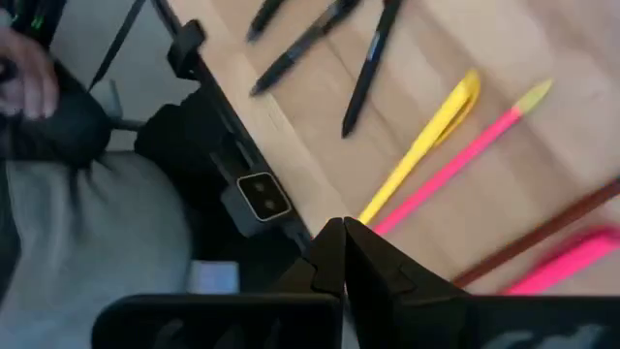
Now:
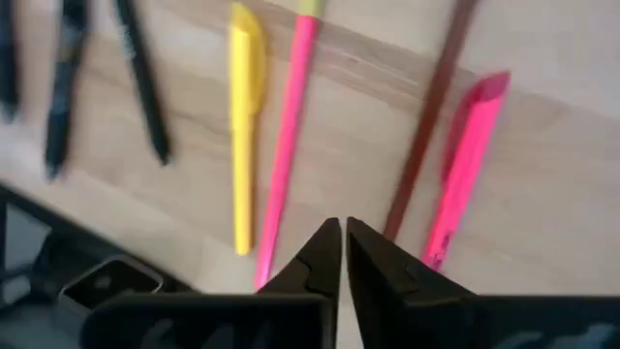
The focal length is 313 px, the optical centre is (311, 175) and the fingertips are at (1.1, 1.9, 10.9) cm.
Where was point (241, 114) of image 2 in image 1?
[425, 143]
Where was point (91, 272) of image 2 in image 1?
[253, 176]
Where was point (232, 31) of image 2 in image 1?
[457, 87]
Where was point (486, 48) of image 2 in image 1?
out of view
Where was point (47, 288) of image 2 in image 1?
[223, 171]
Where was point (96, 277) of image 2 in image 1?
[255, 181]
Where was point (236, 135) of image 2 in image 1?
[411, 152]
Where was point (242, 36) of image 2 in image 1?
[463, 96]
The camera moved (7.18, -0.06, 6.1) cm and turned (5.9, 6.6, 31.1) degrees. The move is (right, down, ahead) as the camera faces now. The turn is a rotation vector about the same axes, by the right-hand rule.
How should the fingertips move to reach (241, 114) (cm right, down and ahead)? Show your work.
Match in image 1: (425, 143)
Lens distortion: small
Without the rotation = (425, 143) rotated by (-5.9, -6.6, -31.1) degrees = (363, 132)
Parallax in x = 363 - 241 = 122 px
Pixels from centre = 363 - 311 = 52 px
Depth = (focal length * move right - pixels from centre * move ahead) / parallax = (313 * 7.18 - 52 * 6.1) / 122 = (2247.34 - 317.2) / 122 = 1930.14 / 122 = 15.8 cm
Right of the camera = (x - centre x) * depth / focal length = (241 - 311) * 15.8 / 313 = -3.5 cm
Down from the camera = (y - centre y) * depth / focal length = (114 - 175) * 15.8 / 313 = -3.1 cm
Offset = (right, down, depth) - fingertips = (-3.5, -3.1, 15.8) - (1.1, 1.9, 10.9) = (-4.6, -5.0, 4.9) cm
Is that point where the fingertips would close? no
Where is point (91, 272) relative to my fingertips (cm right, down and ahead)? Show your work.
Match in image 1: (253, 176)
Lens distortion: small
Without the rotation = (253, 176) rotated by (-5.9, -6.6, -31.1) degrees = (234, 248)
Parallax in x = 234 - 91 = 143 px
Pixels from centre = 234 - 311 = -77 px
Depth = (focal length * move right - pixels from centre * move ahead) / parallax = (313 * 7.18 - (-77) * 6.1) / 143 = (2247.34 - (-469.7)) / 143 = 2717.04 / 143 = 19.0 cm
Right of the camera ~ -13.5 cm
Down from the camera ~ 6.0 cm
Offset = (right, down, depth) - fingertips = (-13.5, 6.0, 19.0) - (1.1, 1.9, 10.9) = (-14.6, 4.1, 8.1) cm
Is that point where the fingertips would close? no
